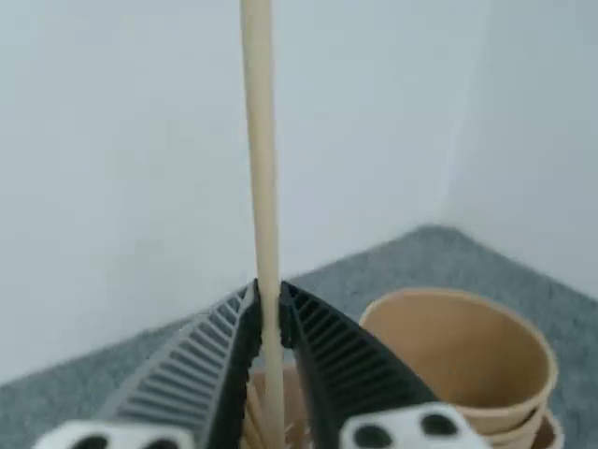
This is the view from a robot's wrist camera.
What's the depth to the surface at column 170, row 408? Answer in a sentence.
By my estimate, the surface at column 170, row 408 is 0.081m from the camera.

The surface at column 349, row 254 and the surface at column 400, row 388: which one is nearer to the camera? Answer in a sentence.
Looking at the surface at column 349, row 254 and the surface at column 400, row 388, the camera sits closer to the surface at column 400, row 388.

How far are the surface at column 218, row 234 and the surface at column 170, row 408 from each other? Answer in a sentence.
Measured point to point, the surface at column 218, row 234 and the surface at column 170, row 408 are 0.385m apart.

